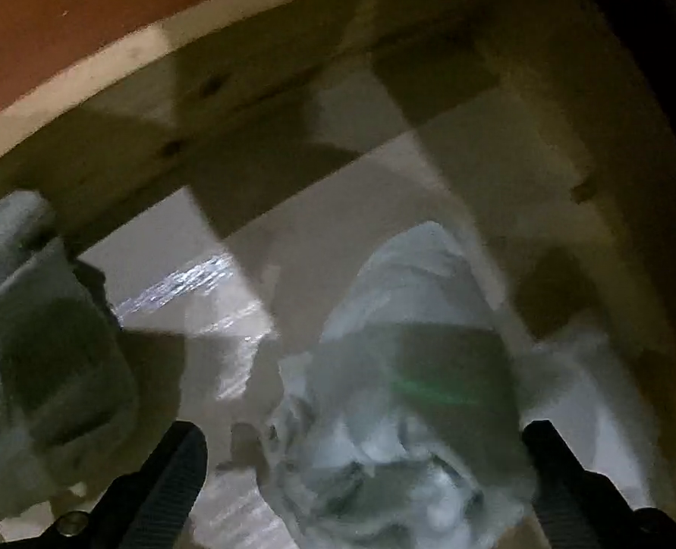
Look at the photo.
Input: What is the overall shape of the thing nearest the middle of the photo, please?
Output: Roughly a rounded cone
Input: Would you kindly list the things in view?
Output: There are two pale, crumpled bundles, a wooden drawer or box, and two dark gripper fingers.
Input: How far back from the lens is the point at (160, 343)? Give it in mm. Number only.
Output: 140
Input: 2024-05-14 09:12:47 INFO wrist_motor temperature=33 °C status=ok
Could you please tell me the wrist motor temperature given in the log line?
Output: The wrist motor temperature in the log line is 33 °C.
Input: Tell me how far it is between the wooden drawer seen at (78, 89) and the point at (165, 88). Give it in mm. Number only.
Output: 23
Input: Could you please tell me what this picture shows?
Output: A gripper reaches down over a crumpled, pale bundle inside a wooden container that looks like a drawer, with bright light and shadows across its floor.
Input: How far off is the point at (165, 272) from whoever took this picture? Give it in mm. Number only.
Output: 142
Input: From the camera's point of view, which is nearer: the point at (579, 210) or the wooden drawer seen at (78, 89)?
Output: wooden drawer seen at (78, 89)
